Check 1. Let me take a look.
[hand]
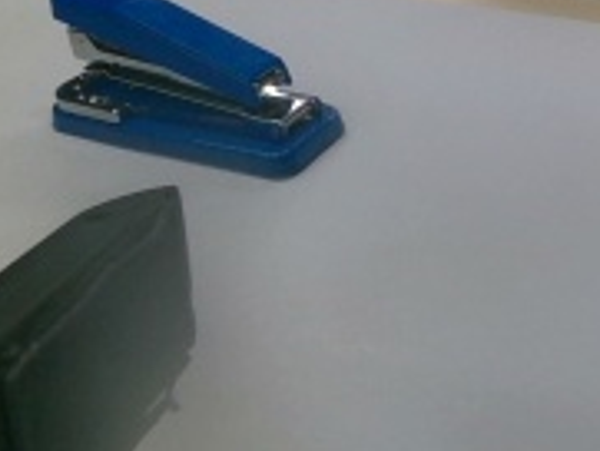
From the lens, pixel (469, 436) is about 7.4 inches away.
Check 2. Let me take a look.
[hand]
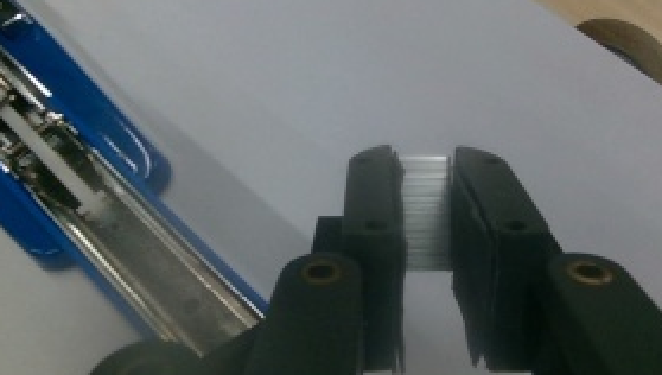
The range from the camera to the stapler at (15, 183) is 5.9 inches.
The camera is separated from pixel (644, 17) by 9.1 inches.
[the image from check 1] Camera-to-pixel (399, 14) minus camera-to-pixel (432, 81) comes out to 3.1 inches.
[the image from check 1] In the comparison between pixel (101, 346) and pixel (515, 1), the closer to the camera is pixel (101, 346).
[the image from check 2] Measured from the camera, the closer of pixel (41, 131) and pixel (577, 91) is pixel (41, 131).
